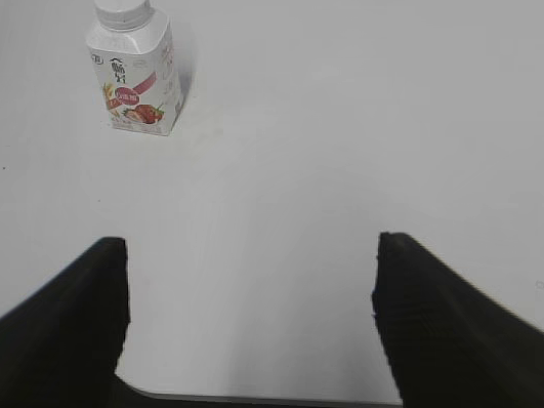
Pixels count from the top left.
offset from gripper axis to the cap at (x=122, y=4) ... 88 millimeters left and 30 millimeters up.
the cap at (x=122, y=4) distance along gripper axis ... 279 millimeters.
